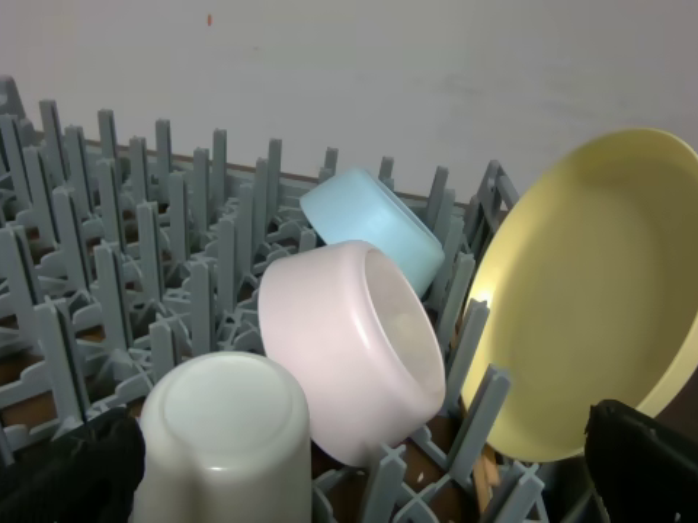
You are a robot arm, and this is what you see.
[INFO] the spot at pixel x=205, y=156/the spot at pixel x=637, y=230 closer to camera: the spot at pixel x=637, y=230
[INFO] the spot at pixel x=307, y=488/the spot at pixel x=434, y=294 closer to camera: the spot at pixel x=307, y=488
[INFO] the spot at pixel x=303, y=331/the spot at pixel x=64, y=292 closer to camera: the spot at pixel x=303, y=331
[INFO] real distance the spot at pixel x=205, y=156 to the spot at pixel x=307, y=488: 13.3 inches
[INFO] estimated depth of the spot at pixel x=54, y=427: 10.1 inches
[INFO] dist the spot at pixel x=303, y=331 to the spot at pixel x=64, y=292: 9.1 inches
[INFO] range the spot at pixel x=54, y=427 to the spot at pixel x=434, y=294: 10.7 inches
